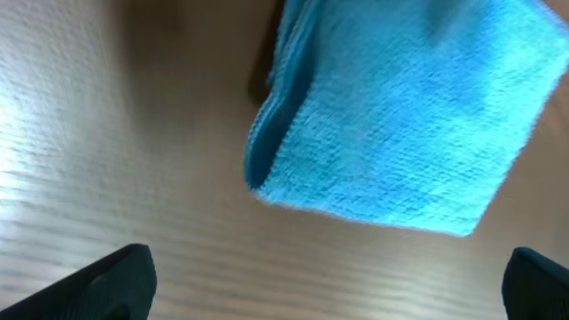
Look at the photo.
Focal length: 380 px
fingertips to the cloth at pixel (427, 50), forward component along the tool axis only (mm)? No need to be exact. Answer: The cloth: 72 mm.
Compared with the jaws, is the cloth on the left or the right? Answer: That's right.
